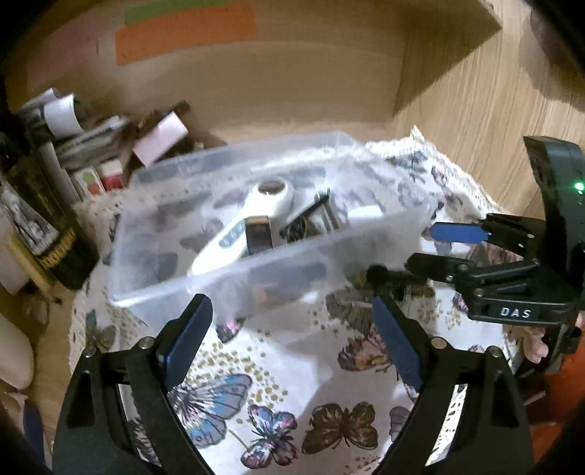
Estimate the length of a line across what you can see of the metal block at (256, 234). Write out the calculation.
Actual size ≈ 2.2 cm
Edges: (245, 236), (271, 233)
Size in pixels = √((271 - 245)² + (236 - 233)²) = 26 px
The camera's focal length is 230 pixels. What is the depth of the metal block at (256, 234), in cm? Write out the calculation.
Distance from the camera = focal length · actual size / size in pixels = 230 · 2.2 / 26 = 19.5 cm
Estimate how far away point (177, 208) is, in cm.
24.9
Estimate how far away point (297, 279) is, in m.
0.158
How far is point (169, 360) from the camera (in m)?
0.060
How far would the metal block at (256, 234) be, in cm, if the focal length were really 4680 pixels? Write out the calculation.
Distance from the camera = focal length · actual size / size in pixels = 4680 · 2.2 / 26 = 396.0 cm
